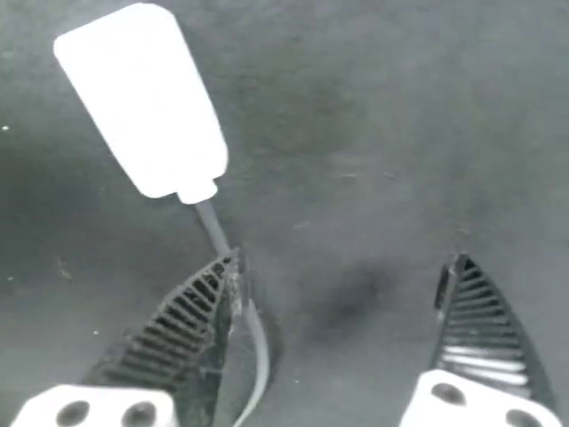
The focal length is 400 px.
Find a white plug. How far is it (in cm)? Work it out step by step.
Position in the image: (142, 98)
Endpoints: (100, 132), (204, 85)
Span in the image = √((204 - 100)² + (132 - 85)²) = 114 px
Real span ≈ 3.9 cm
Distance from the camera = focal length × real span / span in the image = 400 × 3.9 / 114 = 13.7 cm
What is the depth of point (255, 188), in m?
0.148
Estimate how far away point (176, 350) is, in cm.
8.8
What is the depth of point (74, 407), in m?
0.073
